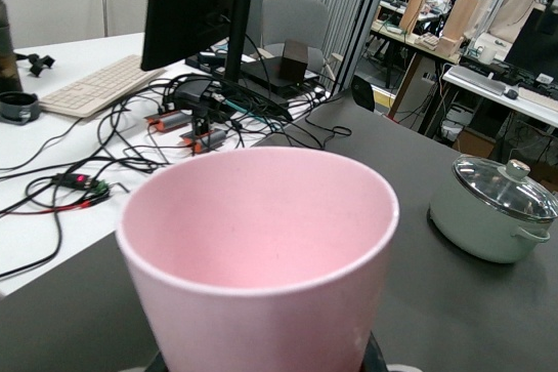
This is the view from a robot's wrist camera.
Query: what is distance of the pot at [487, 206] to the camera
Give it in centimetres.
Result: 77.6
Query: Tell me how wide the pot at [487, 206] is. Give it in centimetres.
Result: 22.6
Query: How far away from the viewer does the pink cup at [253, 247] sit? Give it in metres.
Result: 0.147
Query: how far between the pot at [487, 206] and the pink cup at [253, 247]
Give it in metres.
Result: 0.738
